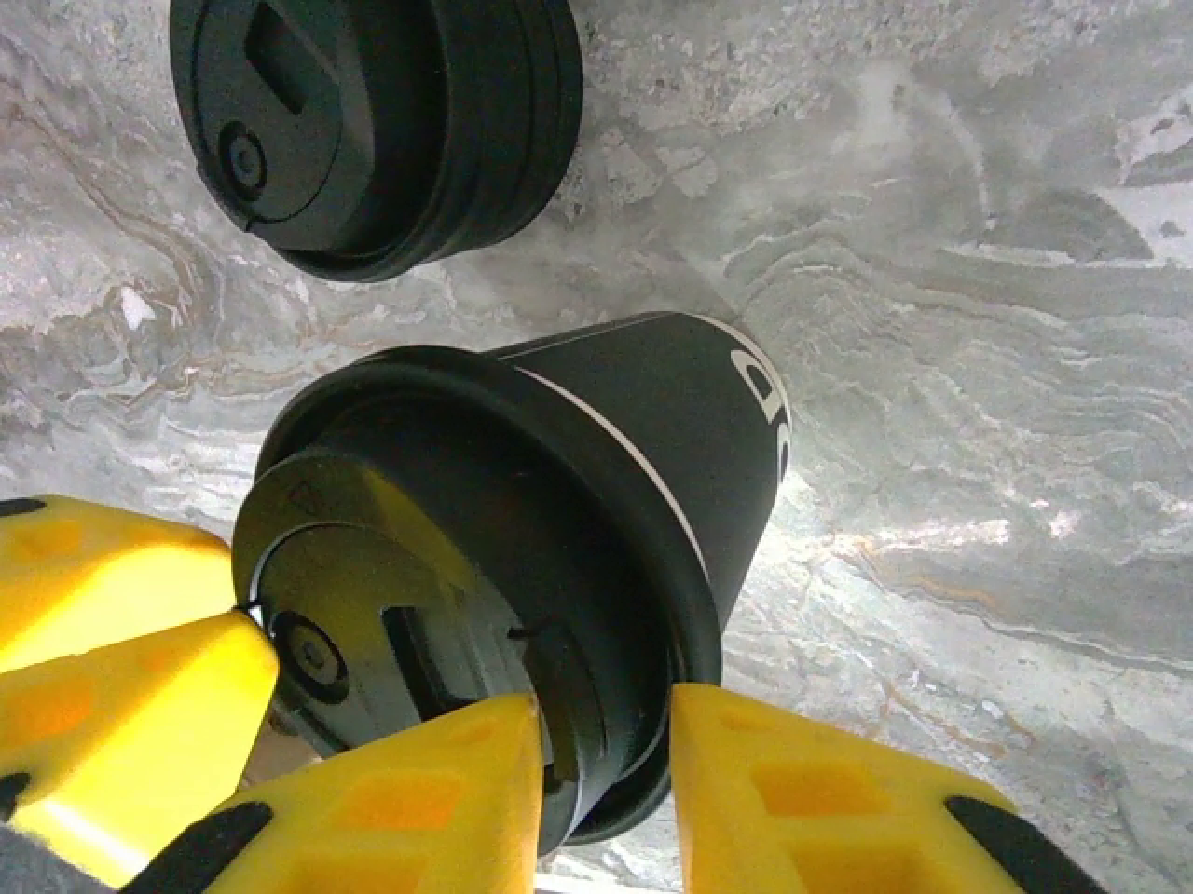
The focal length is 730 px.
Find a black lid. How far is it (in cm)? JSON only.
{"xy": [383, 138], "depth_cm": 15.1}
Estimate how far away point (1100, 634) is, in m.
0.18
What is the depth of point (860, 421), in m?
0.19
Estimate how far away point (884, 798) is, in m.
0.06
